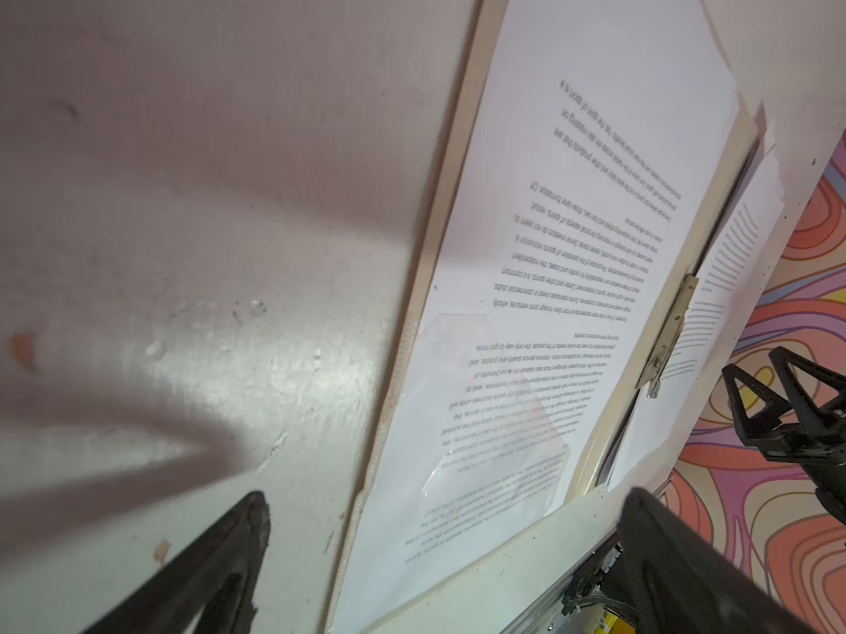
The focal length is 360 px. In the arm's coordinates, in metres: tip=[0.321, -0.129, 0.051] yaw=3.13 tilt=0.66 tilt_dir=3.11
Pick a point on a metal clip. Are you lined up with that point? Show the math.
Metal clip: at (676, 315)
Where the gripper would land if lowered vertically: (360, 422)
Offset right in the image ≈ 0.285 m
Offset up in the image ≈ -0.051 m (measured in the arm's xy plane; from this camera angle, the point appears above the landing spot)
Image right, in the arm's axes = (cos(yaw), sin(yaw)) = (cos(3.13), sin(3.13)) = (-1.000, 0.012)
Image up, in the arm's axes = (-sin(yaw), cos(yaw)) = (-0.012, -1.000)
Move = offset right · image right + offset up · image up = 0.285 · (-1.000, 0.012) + (-0.051) · (-0.012, -1.000) = (-0.284, 0.054) m
Target = tip + move = (0.321, -0.129) + (-0.284, 0.054) = (0.037, -0.075) m
Length of the move = √((-0.284)² + 0.054²) = 0.289 m
Lined up (within 0.02 m)? 0.289 ≥ 0.02, so no
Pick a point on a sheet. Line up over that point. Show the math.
Sheet: at (605, 115)
Where the gripper would land if lowered vertically: (360, 422)
Offset right in the image ≈ 0.121 m
Offset up in the image ≈ 0.088 m
Image right, in the arm's axes = (cos(yaw), sin(yaw)) = (cos(3.13), sin(3.13)) = (-1.000, 0.012)
Image up, in the arm's axes = (-sin(yaw), cos(yaw)) = (-0.012, -1.000)
Move = offset right · image right + offset up · image up = 0.121 · (-1.000, 0.012) + 0.088 · (-0.012, -1.000) = (-0.122, -0.087) m
Target = tip + move = (0.321, -0.129) + (-0.122, -0.087) = (0.199, -0.216) m
Length of the move = √((-0.122)² + (-0.087)²) = 0.150 m
Lined up before moving (within 0.02 m)? 0.150 ≥ 0.02, so no
